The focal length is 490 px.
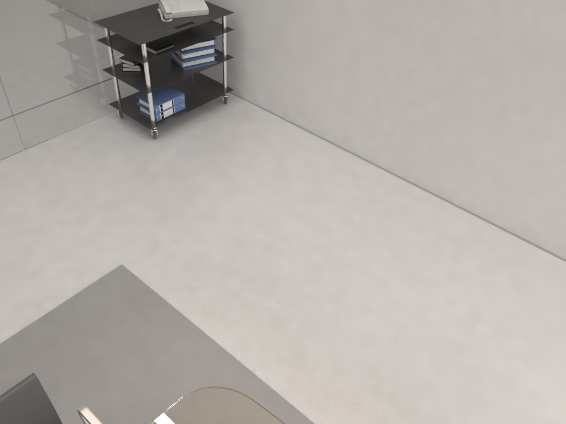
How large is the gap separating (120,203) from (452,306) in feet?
7.80

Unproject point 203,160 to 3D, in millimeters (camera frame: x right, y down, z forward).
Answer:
(-651, -417, 3996)

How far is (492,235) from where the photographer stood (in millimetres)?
3572

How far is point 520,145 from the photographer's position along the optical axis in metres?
3.24

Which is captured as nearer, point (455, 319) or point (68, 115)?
point (455, 319)

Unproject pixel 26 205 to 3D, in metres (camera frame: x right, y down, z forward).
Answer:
(-1.82, -0.05, 3.47)

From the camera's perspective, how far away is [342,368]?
269 cm

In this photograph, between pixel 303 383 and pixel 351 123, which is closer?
pixel 303 383

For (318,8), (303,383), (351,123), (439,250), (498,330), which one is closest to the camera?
(303,383)

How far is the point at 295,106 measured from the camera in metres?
4.38

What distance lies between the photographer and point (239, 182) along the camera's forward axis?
3822 mm

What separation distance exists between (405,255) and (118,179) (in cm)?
220

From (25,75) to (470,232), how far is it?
11.4ft

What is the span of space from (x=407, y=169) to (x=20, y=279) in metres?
2.86

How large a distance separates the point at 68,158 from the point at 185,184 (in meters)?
1.00

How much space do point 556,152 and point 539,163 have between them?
135mm

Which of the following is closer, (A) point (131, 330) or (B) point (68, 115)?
(A) point (131, 330)

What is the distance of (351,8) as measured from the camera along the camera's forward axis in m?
3.55

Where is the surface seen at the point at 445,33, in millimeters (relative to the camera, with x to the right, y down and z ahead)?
(1061, -1165, 3194)

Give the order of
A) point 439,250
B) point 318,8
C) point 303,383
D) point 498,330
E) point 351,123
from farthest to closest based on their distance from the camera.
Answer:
1. point 351,123
2. point 318,8
3. point 439,250
4. point 498,330
5. point 303,383

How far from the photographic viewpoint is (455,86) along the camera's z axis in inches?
131

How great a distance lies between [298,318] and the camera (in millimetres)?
2912

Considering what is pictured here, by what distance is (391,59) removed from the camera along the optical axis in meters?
3.54
